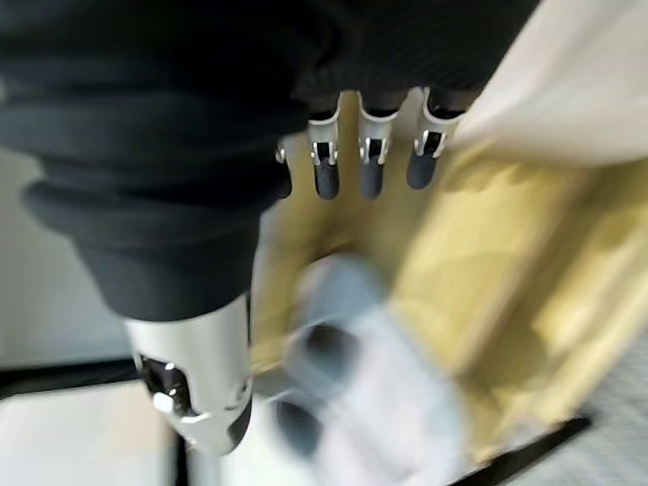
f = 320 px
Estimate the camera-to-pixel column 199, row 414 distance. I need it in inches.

2.9 inches

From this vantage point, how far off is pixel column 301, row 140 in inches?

9.3 inches

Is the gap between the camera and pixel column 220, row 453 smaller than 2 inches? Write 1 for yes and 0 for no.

0

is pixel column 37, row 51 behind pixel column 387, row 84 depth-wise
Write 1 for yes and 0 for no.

0

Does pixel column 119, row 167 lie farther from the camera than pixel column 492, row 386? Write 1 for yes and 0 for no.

0

